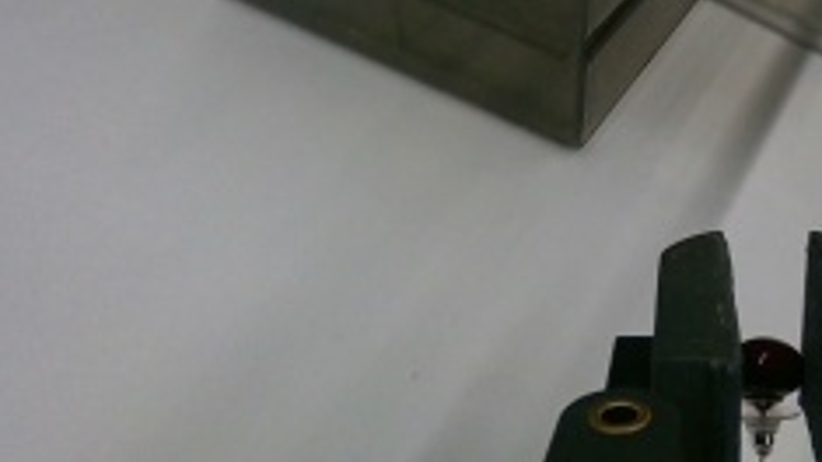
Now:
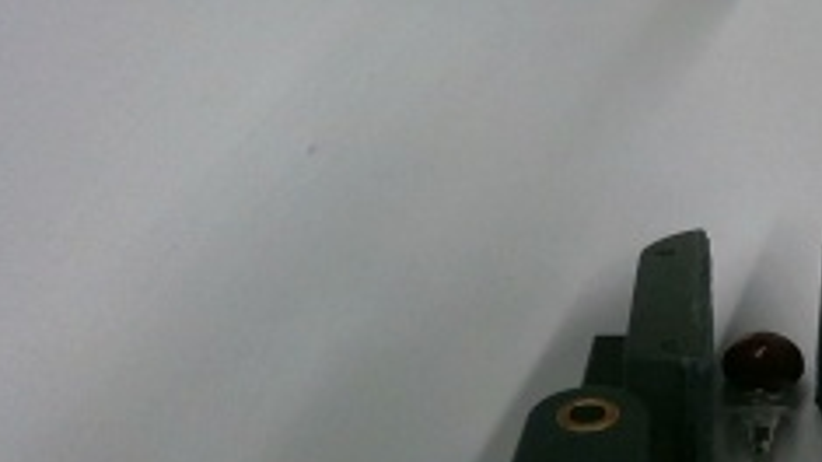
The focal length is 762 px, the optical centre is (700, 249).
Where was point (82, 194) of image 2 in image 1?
[265, 411]
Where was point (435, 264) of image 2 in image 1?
[505, 458]
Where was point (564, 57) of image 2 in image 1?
[586, 302]
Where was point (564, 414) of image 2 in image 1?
on the gripper
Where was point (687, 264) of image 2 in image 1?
on the gripper
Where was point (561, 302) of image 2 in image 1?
out of view
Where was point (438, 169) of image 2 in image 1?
[504, 388]
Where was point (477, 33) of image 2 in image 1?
[525, 284]
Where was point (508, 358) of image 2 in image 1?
out of view
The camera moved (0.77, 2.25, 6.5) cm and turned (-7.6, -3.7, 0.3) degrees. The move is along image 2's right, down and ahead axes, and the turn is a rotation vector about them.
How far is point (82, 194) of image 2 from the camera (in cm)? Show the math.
In image 1: (265, 411)
Lens distortion: small
With the camera's turn undone = (265, 411) rotated by (7.6, 3.7, -0.3) degrees = (336, 306)
Parallax in x = 336 − 82 = 254 px
Pixels from centre = 336 − 700 = -364 px
Depth = (focal length × move right − pixels from centre × move ahead) ÷ parallax = (762 × 0.77 − (-364) × 6.5) ÷ 254 = (586.74 − (-2366)) ÷ 254 = 2952.74 ÷ 254 = 11.6 cm
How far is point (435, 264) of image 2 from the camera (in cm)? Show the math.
In image 1: (505, 458)
Lens distortion: small
With the camera's turn undone = (505, 458) rotated by (7.6, 3.7, -0.3) degrees = (562, 351)
Parallax in x = 562 − 435 = 127 px
Pixels from centre = 562 − 700 = -138 px
Depth = (focal length × move right − pixels from centre × move ahead) ÷ parallax = (762 × 0.77 − (-138) × 6.5) ÷ 127 = (586.74 − (-897)) ÷ 127 = 1483.74 ÷ 127 = 11.7 cm
